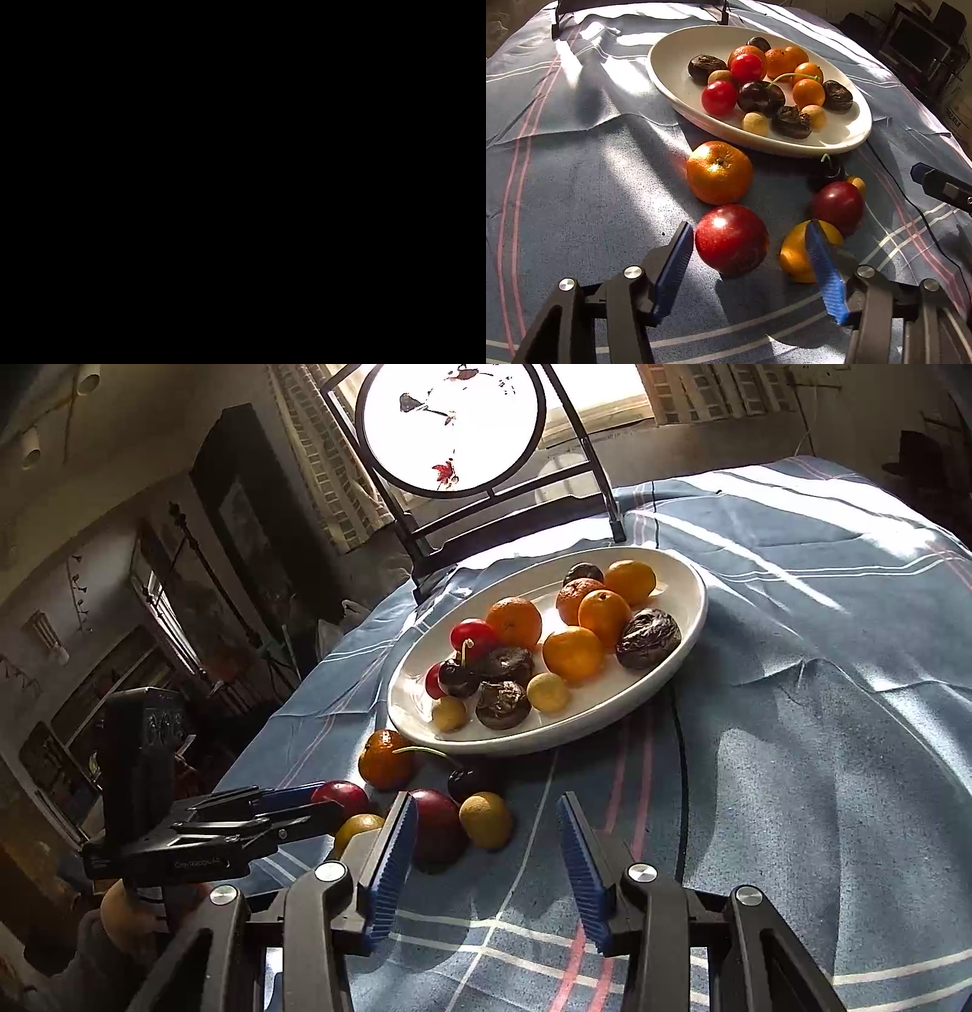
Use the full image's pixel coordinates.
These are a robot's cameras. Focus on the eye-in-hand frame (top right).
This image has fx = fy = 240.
I'm about to grab the tangerine at (719, 173). How wide is it? Use mm. Just the number.
=> 43
Please tell me the depth of the tangerine at (719, 173) as seen from the camera. Use mm. Just the number.
=> 141
What's the distance to the dark cherry at (828, 172) from the camera position? Use mm. Just the number.
=> 176
Estimate the real-world distance between the dark cherry at (828, 172) and the darker plum at (837, 208). Use mm. Just the number.
=> 41
For my depth test, please say which of the darker plum at (837, 208) and the yellow fruit at (795, 254) is the farther object.
=> darker plum
